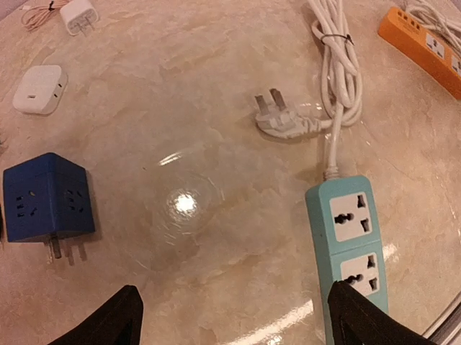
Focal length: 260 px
Input: The white plug at <37, 96>: how do the jaws need to move on all three axes to get there (centimeters)?
Output: left by 20.8; up by 6.9; forward by 16.3
Input: What lateral offset do the fingertips have to make up to be aligned with the blue cube socket at <47, 204> (centimeters)?
Output: left by 12.9
Input: what sideways move puts the gripper in line with the teal power strip at <341, 208> (centimeters)?
Output: right by 8.3
Input: how far ahead along the gripper direction is the teal power strip at <341, 208>
Report lengths in centimeters. Leave out the unit.
Output: 8.7
